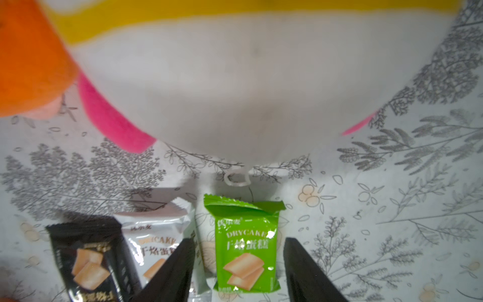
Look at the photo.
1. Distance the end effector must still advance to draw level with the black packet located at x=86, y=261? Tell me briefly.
Around 0.5 inches to go.
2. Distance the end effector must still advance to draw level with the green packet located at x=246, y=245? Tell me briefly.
Around 0.6 inches to go.
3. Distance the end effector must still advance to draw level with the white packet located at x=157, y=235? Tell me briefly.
Around 0.6 inches to go.
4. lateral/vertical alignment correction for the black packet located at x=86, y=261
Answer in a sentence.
That's 4.4 inches left and 1.3 inches down.
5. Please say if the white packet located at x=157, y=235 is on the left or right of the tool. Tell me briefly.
Hmm, left.
